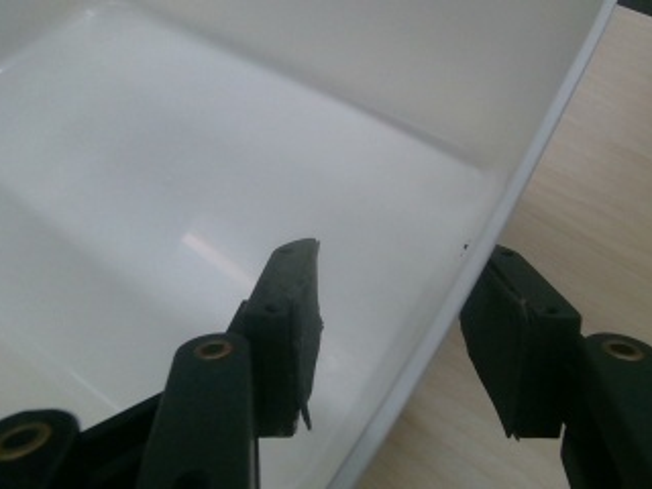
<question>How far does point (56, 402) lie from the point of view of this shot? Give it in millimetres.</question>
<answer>155 millimetres</answer>
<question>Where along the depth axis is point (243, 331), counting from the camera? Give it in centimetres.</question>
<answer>7.3 centimetres</answer>
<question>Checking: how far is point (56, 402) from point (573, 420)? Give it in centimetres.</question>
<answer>16.0 centimetres</answer>
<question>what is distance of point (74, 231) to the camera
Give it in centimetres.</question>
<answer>19.1 centimetres</answer>
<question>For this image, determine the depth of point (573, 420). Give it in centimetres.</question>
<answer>6.7 centimetres</answer>
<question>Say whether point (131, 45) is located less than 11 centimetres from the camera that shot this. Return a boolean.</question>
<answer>false</answer>
